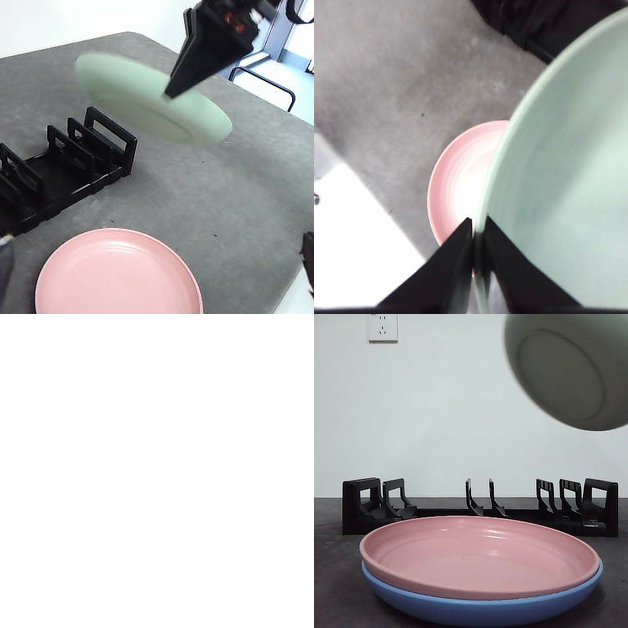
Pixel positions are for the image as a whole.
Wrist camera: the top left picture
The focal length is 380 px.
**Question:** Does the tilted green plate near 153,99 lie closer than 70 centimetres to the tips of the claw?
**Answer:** Yes.

